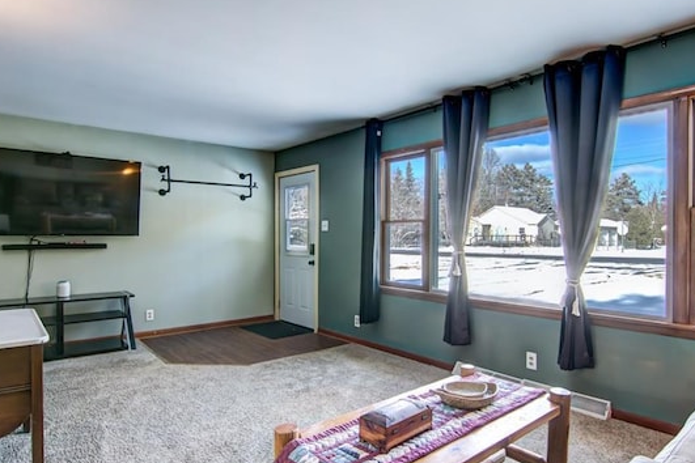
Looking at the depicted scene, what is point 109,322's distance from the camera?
15.8ft

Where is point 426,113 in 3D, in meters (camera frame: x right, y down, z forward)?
(0.73, -1.10, 4.05)

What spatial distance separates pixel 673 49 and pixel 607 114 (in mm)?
480

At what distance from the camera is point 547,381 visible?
312 centimetres

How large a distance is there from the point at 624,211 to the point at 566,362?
1.08 meters

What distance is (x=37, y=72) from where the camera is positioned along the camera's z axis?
3191 mm

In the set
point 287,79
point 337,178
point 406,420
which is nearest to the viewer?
point 406,420

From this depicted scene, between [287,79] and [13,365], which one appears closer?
[13,365]

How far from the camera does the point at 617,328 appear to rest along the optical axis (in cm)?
277

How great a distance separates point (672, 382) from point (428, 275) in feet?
6.45

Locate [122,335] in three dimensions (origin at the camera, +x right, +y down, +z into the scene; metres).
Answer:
(-2.44, 1.13, 4.75)

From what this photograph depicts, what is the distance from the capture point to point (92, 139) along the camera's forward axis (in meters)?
4.76

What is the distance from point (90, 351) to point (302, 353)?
6.87 feet

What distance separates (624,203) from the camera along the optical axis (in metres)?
2.83

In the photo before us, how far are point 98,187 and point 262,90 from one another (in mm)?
2338

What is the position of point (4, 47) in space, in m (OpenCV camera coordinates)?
(-2.14, -1.15, 2.78)

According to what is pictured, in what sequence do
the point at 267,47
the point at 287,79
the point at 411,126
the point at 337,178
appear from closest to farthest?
1. the point at 267,47
2. the point at 287,79
3. the point at 411,126
4. the point at 337,178

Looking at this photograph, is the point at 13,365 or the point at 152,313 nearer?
the point at 13,365

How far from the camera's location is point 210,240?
18.2 feet

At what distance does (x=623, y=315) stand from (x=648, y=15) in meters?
1.78

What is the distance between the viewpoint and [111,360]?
4.11m

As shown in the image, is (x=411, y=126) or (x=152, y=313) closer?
(x=411, y=126)

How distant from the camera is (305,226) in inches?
221
